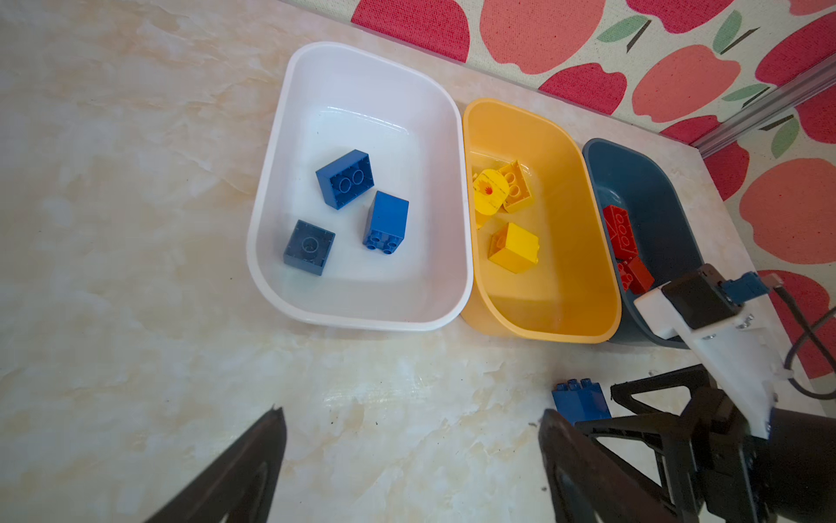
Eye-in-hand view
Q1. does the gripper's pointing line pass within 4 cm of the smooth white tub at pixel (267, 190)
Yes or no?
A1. No

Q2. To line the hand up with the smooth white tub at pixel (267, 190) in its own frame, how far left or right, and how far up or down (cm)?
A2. left: 9.7 and up: 3.5

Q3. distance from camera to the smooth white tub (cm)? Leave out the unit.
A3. 20.1

